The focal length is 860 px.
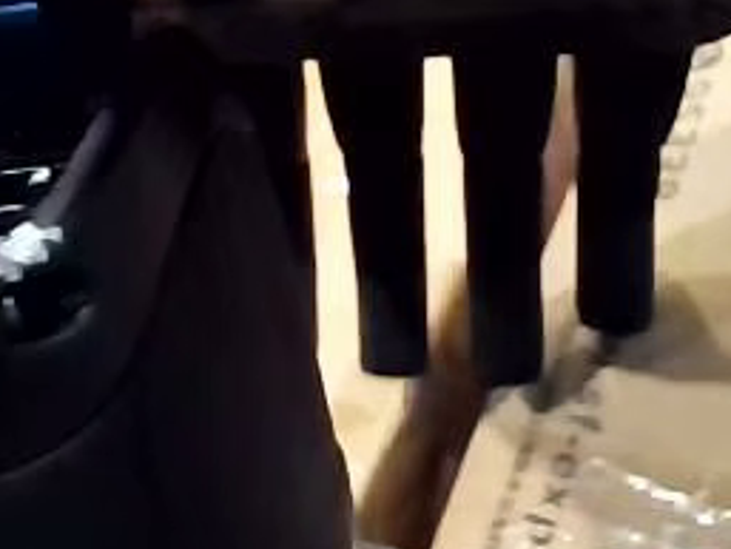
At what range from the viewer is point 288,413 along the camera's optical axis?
0.072 metres

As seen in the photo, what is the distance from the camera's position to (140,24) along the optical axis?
64 mm

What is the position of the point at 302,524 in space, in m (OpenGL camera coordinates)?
(-0.005, -0.021, -0.074)

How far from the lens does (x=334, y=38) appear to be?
0.244 feet

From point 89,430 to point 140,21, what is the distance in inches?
1.24

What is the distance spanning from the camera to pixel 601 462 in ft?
0.462

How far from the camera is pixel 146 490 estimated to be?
0.056 metres

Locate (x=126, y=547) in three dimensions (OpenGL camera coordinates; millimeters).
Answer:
(-15, -17, -56)

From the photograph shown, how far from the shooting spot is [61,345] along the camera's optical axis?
0.048 m

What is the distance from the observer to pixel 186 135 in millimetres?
61

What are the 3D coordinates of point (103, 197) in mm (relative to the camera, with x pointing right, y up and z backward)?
(-16, 5, -52)

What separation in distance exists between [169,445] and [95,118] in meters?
0.022

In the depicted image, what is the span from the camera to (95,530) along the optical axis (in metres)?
0.054

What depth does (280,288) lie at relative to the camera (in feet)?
0.235
